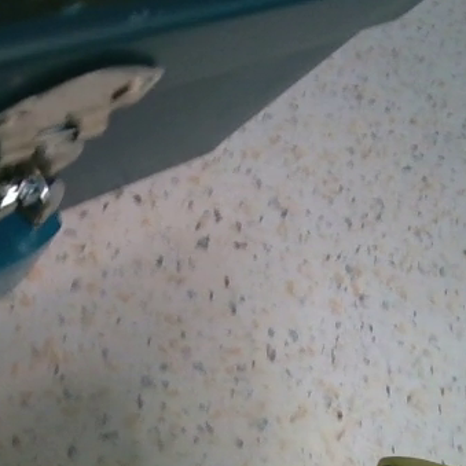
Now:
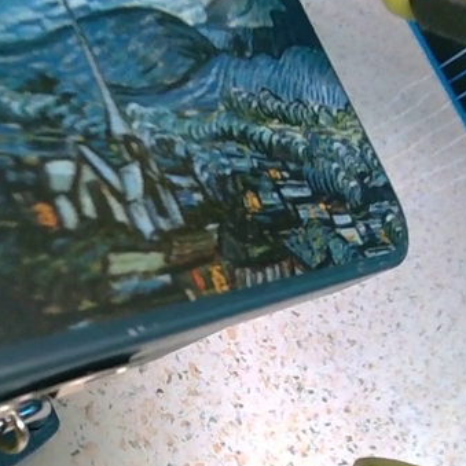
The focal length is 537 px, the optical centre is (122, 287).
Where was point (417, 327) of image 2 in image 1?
out of view
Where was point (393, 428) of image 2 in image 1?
[465, 143]
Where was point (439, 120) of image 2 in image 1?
out of view
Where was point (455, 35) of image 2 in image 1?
moved
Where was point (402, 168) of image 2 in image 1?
out of view
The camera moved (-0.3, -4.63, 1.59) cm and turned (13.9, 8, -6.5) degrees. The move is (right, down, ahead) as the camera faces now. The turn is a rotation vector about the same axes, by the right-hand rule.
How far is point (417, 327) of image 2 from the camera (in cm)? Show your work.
Match in image 1: out of view, so can't triangulate
Depth ≈ 26.2 cm
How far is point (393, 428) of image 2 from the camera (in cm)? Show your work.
Match in image 1: (465, 143)
Lens distortion: too large to triangulate
Depth ≈ 21.5 cm
